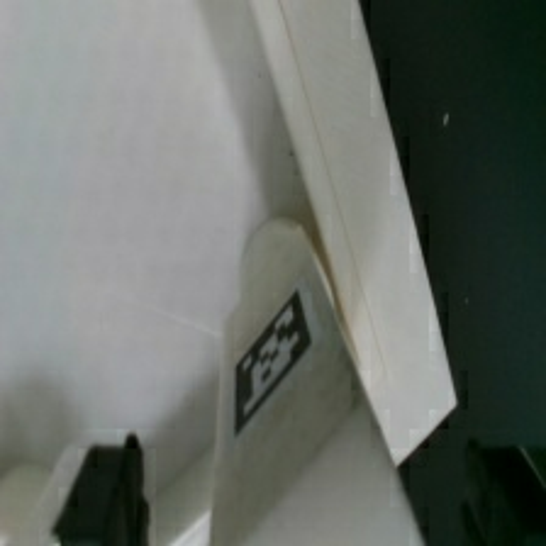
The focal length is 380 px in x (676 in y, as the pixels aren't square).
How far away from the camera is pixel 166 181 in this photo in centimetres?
14.1

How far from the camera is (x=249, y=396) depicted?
0.09m

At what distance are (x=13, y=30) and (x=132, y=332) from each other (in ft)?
0.23

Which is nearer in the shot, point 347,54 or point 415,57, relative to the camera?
point 347,54

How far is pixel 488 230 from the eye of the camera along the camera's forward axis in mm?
159

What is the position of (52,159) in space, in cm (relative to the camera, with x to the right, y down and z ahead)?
(-7.9, -2.2, 13.6)

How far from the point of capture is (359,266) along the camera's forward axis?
126mm

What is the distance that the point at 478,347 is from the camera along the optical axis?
0.547 feet

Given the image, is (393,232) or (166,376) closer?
(393,232)

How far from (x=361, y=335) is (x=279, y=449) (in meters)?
0.07

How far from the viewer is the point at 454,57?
147mm

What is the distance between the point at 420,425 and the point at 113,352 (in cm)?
11.6

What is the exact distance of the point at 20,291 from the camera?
14.2 cm

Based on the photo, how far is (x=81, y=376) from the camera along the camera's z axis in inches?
5.90

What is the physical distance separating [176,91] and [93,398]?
0.07 meters

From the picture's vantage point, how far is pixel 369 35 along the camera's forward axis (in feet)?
0.47

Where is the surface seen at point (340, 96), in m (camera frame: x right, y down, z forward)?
(0.019, -0.029, 0.117)

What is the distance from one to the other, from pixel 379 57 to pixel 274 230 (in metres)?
0.05

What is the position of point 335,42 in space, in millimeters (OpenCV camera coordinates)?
(17, -38, 114)

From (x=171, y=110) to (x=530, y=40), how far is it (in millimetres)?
137

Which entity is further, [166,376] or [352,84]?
[166,376]
